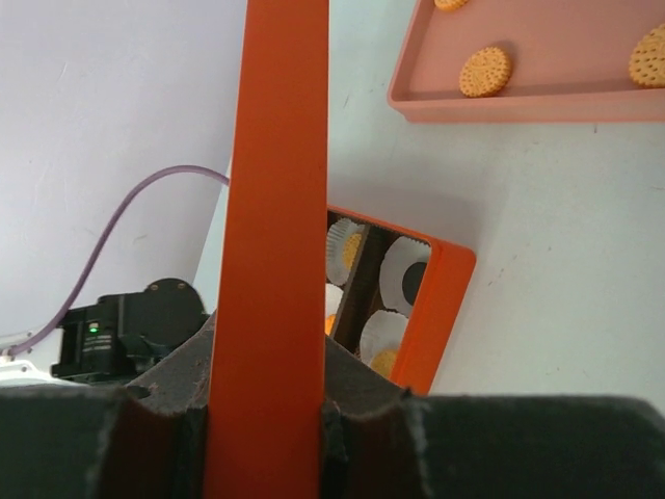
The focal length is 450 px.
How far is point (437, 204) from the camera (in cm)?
46.3
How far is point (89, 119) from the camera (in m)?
0.833
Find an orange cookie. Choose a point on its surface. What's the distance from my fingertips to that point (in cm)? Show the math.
Where the fingertips would meet: at (261, 300), depth: about 14.9 cm
Orange cookie: at (484, 77), depth: about 40.8 cm
Forward = object depth - fingertip depth = 40.8 - 14.9 = 25.9 cm
Right of the fingertips: about 20.1 cm
Down from the fingertips: about -17.5 cm
Straight-line distance = sqrt(forward^2 + right^2 + down^2) = sqrt(25.9^2 + 20.1^2 + (-17.5)^2) = 37.2 cm
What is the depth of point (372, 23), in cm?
60.2
